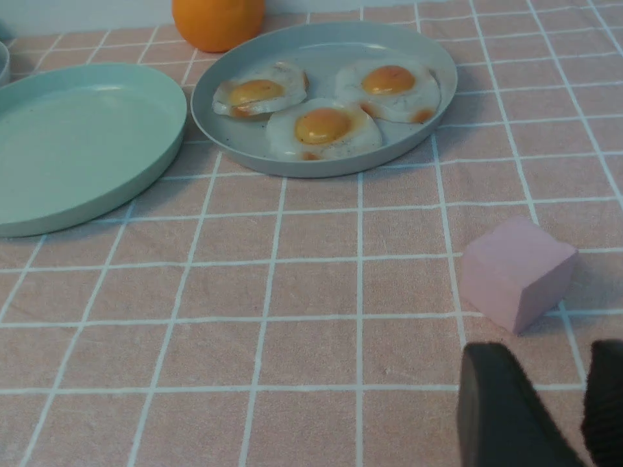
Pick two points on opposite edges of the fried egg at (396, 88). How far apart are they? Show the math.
Physical size ≈ 7.7 cm
Endpoints: (335, 84), (440, 92)
Size in pixels = sqrt((440 - 335)^2 + (92 - 84)^2) = 105 px
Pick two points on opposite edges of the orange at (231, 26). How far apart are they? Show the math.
Physical size ≈ 7.2 cm
Endpoints: (176, 26), (261, 26)
Size in pixels = 261 - 176 = 85 px
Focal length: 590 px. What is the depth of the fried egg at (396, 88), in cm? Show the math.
Depth = focal length * physical size / size in pixels = 590 * 7.7 / 105 = 43.3 cm
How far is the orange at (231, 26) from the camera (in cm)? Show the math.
Depth = focal length * physical size / size in pixels = 590 * 7.2 / 85 = 50.0 cm
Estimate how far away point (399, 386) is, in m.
0.262
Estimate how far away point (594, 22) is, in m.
0.477
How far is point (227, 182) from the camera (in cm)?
38.1
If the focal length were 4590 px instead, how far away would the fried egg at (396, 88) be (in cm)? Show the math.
Depth = focal length * physical size / size in pixels = 4590 * 7.7 / 105 = 336.6 cm
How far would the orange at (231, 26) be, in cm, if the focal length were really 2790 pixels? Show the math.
Depth = focal length * physical size / size in pixels = 2790 * 7.2 / 85 = 236.3 cm
